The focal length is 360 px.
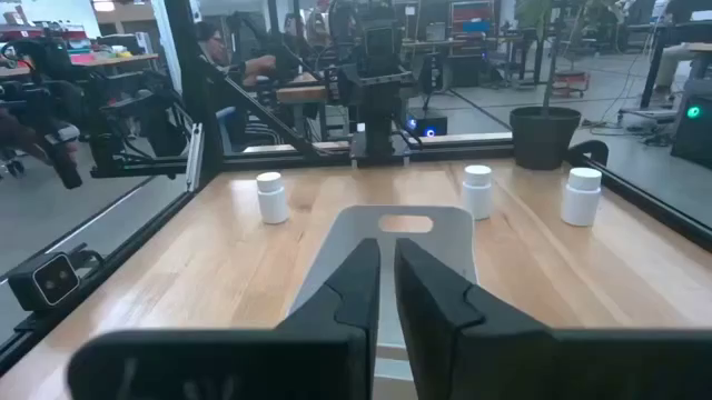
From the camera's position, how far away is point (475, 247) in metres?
0.456

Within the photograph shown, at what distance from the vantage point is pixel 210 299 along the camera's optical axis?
1.273 ft

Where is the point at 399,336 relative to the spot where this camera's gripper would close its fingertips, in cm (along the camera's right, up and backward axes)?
(2.9, -10.3, -21.3)

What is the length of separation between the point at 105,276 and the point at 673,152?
4102 millimetres

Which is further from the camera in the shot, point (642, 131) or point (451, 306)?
point (642, 131)

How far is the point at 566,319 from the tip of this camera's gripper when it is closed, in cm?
30.6

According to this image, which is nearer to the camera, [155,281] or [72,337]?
[72,337]

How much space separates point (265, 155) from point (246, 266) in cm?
40.8

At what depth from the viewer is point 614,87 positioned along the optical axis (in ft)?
13.951

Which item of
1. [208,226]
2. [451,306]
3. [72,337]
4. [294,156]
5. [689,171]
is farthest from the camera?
[689,171]

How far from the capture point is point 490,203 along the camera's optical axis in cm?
51.7

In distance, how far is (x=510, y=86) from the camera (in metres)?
4.588

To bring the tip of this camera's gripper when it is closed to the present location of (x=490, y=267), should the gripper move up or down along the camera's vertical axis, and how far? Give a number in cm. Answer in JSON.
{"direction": "down", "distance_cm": 5.9}

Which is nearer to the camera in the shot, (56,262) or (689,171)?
(56,262)

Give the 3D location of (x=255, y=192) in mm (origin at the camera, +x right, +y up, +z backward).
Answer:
(-185, 14, -662)

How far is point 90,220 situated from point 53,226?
274 millimetres

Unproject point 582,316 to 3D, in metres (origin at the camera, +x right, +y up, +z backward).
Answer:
(0.212, -0.109, -0.336)

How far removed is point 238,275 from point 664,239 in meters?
0.526

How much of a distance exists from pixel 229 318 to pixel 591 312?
350 millimetres

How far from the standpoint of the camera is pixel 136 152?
0.806 metres

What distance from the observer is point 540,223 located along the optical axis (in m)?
0.499

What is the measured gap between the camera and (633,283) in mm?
374

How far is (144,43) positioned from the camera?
4.251m

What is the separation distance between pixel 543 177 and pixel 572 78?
4657 mm

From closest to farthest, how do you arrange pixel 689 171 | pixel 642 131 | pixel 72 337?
pixel 72 337 → pixel 689 171 → pixel 642 131

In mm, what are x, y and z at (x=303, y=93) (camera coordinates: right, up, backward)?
(-271, 546, -1849)

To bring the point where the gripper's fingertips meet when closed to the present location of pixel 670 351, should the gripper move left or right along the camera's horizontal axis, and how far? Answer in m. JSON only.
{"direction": "right", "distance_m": 0.020}
